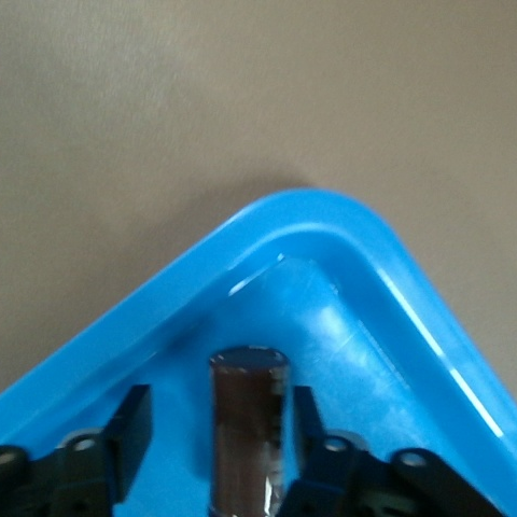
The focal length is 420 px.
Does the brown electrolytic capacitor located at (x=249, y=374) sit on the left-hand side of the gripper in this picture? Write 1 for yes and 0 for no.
0

